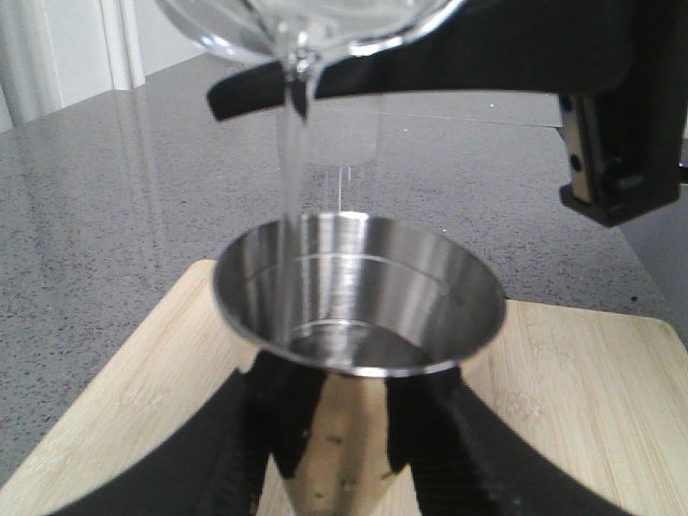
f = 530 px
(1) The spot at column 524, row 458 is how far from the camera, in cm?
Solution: 7.5 centimeters
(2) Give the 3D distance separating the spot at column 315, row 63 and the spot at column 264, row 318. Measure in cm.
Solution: 4.5 centimeters
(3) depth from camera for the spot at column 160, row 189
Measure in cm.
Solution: 46.4 centimeters
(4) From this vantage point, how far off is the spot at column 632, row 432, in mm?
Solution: 221 millimeters
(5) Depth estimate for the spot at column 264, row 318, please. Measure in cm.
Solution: 9.7 centimeters
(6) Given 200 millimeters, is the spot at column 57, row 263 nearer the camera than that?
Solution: no
